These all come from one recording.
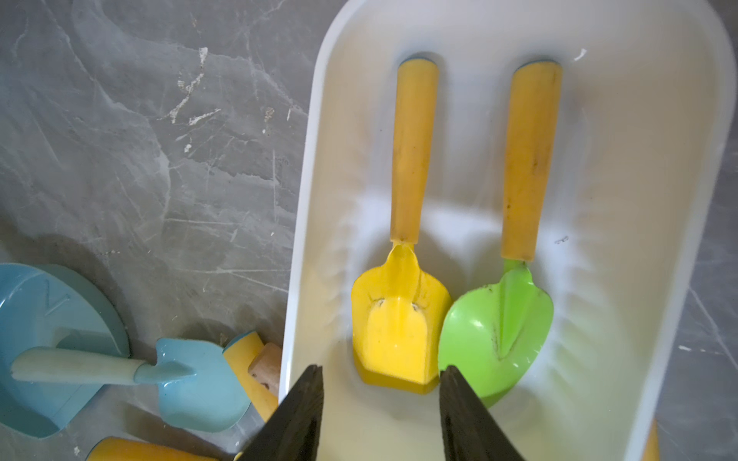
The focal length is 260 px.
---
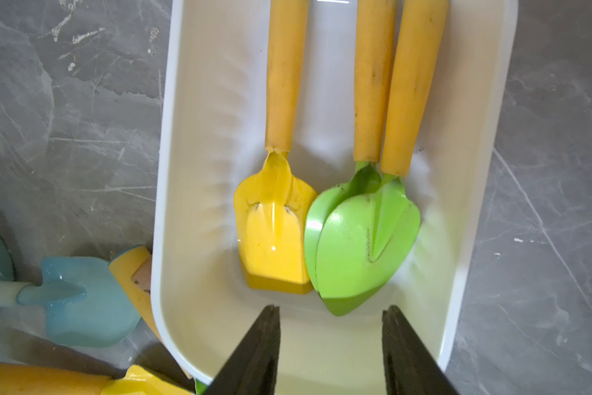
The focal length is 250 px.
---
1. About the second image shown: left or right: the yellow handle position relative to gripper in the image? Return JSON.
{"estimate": "right"}
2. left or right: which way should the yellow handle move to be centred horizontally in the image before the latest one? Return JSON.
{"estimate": "left"}
